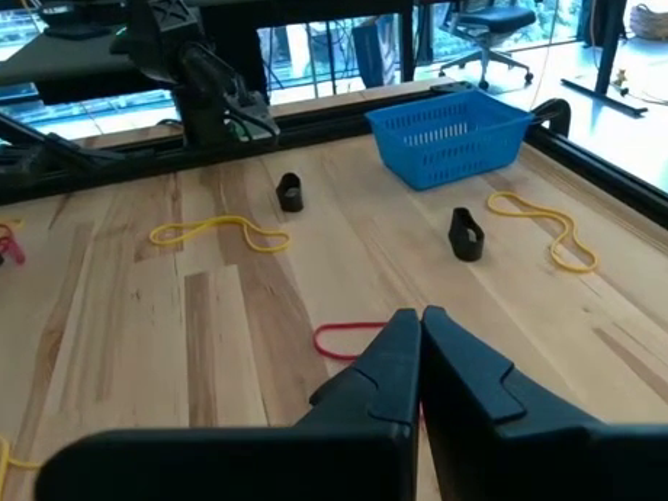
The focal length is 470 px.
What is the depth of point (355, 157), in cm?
57.0
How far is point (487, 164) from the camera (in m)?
0.509
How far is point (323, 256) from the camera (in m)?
0.409
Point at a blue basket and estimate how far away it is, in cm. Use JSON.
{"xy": [474, 137], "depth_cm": 47.6}
